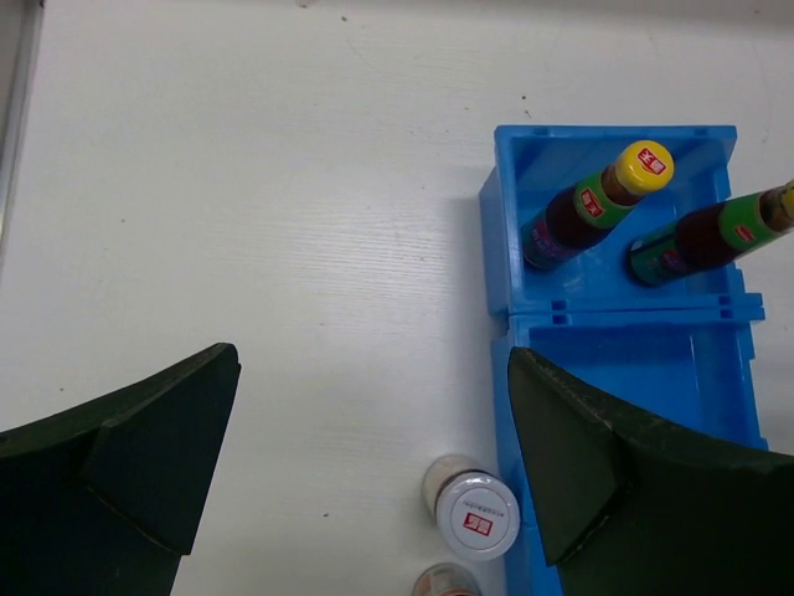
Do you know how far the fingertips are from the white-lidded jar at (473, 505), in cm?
25.7
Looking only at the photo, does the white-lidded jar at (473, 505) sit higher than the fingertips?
No
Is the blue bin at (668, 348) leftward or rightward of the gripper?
right
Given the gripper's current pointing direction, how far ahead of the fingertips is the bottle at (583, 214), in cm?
19.7
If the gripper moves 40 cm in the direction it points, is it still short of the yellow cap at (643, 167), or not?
No
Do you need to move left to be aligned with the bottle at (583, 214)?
No
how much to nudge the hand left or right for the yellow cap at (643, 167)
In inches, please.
right by 6.4
